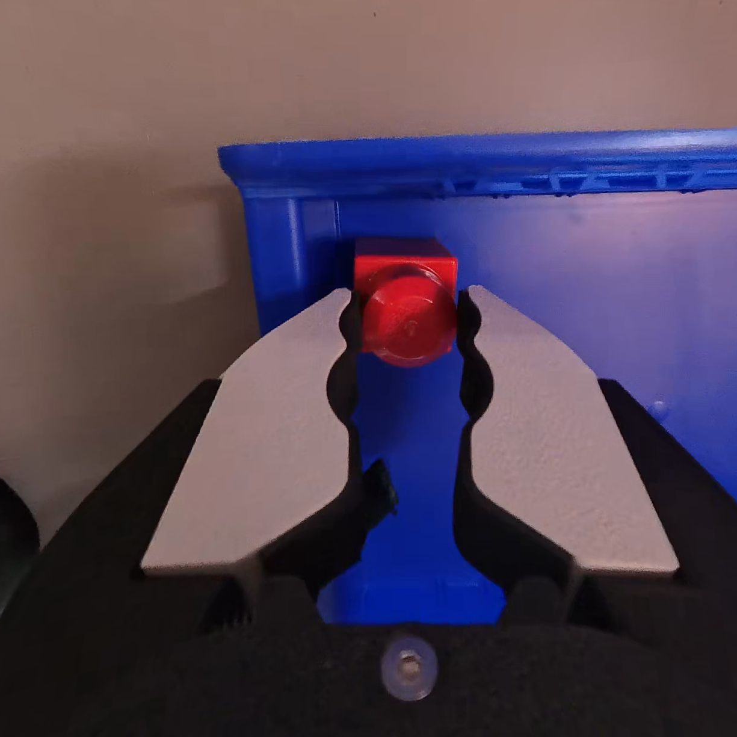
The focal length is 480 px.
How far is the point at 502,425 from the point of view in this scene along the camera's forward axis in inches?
3.28

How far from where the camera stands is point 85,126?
0.171 meters

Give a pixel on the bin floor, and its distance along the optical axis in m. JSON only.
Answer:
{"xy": [645, 342], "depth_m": 0.188}

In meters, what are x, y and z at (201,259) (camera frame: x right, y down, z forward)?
(-0.062, -0.043, 0.188)

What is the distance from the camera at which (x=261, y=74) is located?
160 millimetres

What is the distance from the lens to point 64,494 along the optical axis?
236 mm

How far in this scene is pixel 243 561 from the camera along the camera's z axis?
6.7 centimetres

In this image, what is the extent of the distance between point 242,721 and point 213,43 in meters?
0.182

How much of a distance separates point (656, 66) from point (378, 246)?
0.378ft

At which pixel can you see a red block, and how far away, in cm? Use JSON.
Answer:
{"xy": [406, 311], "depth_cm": 12.7}

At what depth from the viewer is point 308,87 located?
0.161m

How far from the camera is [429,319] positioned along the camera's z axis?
0.423ft

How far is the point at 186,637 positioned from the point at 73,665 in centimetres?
1.2

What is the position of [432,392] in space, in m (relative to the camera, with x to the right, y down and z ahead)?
(0.029, 0.008, 0.202)

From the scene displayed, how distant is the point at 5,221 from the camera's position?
187mm
